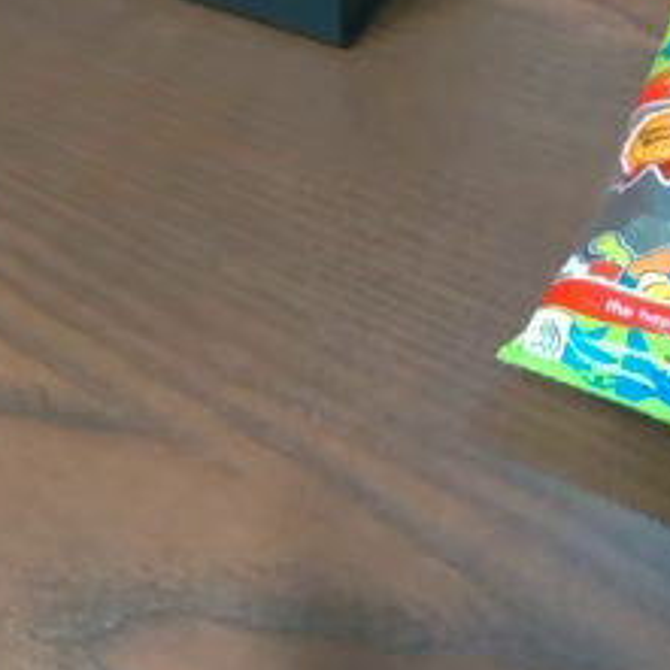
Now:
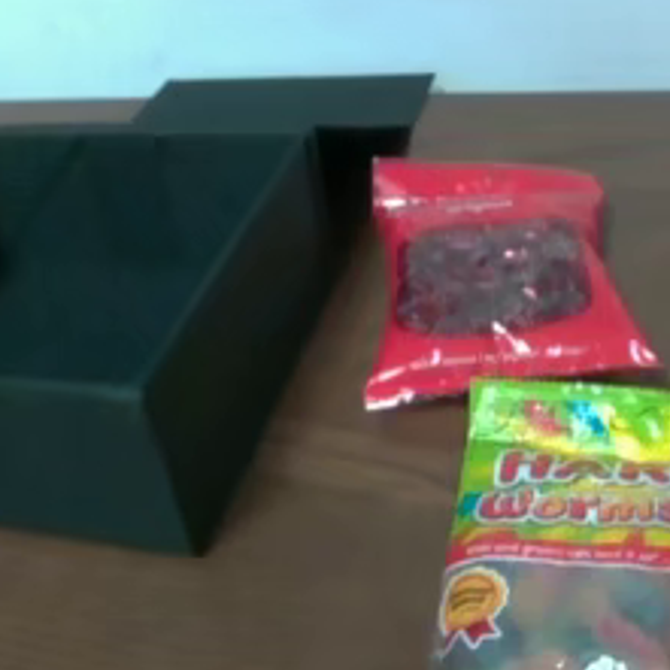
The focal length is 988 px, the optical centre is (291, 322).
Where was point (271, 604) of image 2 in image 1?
[421, 110]
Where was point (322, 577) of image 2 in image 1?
[485, 94]
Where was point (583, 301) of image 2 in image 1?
out of view
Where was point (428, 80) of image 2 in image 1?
out of view
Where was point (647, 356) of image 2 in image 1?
out of view
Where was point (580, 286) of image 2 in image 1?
out of view
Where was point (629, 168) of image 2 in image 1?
out of view
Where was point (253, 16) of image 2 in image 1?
out of view
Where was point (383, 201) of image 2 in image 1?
out of view
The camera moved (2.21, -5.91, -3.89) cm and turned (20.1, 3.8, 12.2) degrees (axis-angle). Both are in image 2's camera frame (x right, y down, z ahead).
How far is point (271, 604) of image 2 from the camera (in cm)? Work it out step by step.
Match in image 1: (421, 110)
Lens distortion: small
Without the rotation = (421, 110) rotated by (-20.1, -3.8, -12.2) degrees = (343, 443)
Parallax in y = 443 − 604 = -161 px
Pixels from centre = 443 − 322 = 121 px
Depth = (focal length × move down − pixels from centre × move ahead) / parallax = (988 × (-5.91) − 121 × (-3.89)) / (-161) = (-5839.08 − (-470.69)) / (-161) = -5368.39 / (-161) = 33.3 cm
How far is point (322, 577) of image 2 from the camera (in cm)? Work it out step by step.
Match in image 1: (485, 94)
Lens distortion: small
Without the rotation = (485, 94) rotated by (-20.1, -3.8, -12.2) degrees = (399, 415)
Parallax in y = 415 − 577 = -162 px
Pixels from centre = 415 − 322 = 93 px
Depth = (focal length × move down − pixels from centre × move ahead) / parallax = (988 × (-5.91) − 93 × (-3.89)) / (-162) = (-5839.08 − (-361.77)) / (-162) = -5477.31 / (-162) = 33.8 cm
